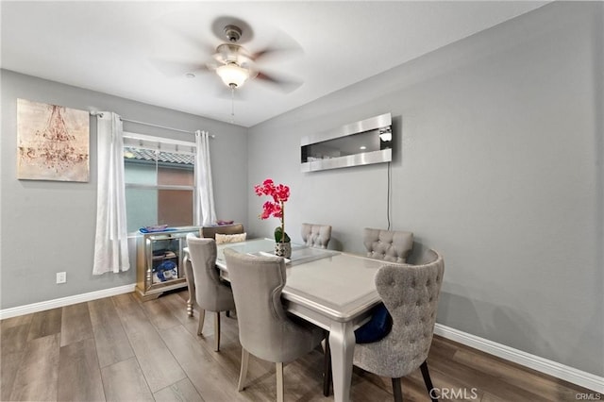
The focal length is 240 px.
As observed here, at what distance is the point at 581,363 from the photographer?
164 centimetres

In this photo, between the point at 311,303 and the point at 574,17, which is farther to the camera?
the point at 574,17

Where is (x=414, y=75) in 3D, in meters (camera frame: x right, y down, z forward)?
(1.14, -1.27, 2.44)

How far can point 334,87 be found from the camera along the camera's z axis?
3.05 m

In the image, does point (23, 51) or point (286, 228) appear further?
point (286, 228)

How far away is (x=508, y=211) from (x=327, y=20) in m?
2.10

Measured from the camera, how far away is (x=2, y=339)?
2182mm

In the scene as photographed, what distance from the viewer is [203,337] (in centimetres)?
224

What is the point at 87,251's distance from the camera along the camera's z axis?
3070mm

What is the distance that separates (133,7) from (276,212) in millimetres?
1831

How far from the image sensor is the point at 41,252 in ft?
9.16

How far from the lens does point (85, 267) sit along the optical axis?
10.0 ft

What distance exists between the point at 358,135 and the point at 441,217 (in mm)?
1281

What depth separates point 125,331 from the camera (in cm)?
233

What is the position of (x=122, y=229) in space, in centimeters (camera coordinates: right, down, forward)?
(-238, 38, 319)

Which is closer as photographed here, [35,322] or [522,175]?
[522,175]

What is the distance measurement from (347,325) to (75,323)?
9.74 ft

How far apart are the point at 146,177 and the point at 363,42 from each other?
11.3 ft

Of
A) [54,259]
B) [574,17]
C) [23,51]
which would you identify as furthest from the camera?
[54,259]

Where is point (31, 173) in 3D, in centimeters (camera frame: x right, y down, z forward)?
(-306, -31, 273)

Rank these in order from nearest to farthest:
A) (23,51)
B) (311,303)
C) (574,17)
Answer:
(311,303) → (574,17) → (23,51)

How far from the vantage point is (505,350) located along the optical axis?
6.29 feet

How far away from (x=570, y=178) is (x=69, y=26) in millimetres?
3978
